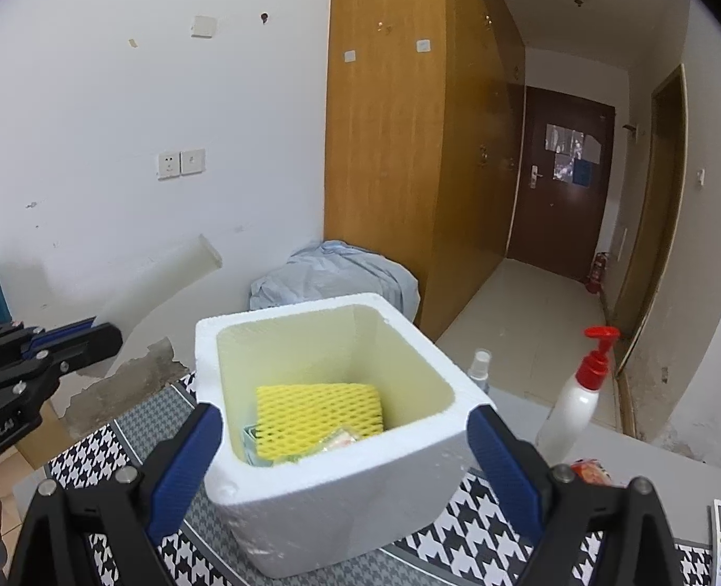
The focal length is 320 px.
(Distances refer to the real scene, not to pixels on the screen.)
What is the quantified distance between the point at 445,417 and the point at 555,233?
3.693 meters

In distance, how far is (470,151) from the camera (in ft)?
4.859

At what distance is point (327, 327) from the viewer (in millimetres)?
295

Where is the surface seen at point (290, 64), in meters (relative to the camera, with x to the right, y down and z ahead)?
(-0.283, -0.988, 1.104)

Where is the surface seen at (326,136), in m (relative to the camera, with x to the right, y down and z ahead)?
(-0.155, -0.766, 1.438)

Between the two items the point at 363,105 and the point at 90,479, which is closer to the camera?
the point at 90,479

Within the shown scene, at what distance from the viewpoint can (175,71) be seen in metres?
0.741

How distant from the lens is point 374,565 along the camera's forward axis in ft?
0.671

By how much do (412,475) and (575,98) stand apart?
12.764 feet

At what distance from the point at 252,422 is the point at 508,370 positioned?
1730mm

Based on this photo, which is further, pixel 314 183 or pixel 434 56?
pixel 314 183

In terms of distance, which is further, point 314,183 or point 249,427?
point 314,183

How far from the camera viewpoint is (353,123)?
133.0 centimetres

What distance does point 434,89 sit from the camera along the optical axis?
3.536 feet

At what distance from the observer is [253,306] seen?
1263mm

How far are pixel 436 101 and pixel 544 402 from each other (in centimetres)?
151.3

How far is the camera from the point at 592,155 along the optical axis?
2.532 metres

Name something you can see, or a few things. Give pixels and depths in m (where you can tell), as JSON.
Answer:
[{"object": "small spray bottle", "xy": [479, 366], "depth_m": 0.290}, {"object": "red packet", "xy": [591, 472], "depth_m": 0.257}, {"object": "yellow foam net", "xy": [316, 422]}, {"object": "tube", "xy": [169, 280], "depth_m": 0.138}, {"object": "small packet", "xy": [344, 440]}, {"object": "houndstooth cloth", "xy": [475, 543], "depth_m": 0.221}]
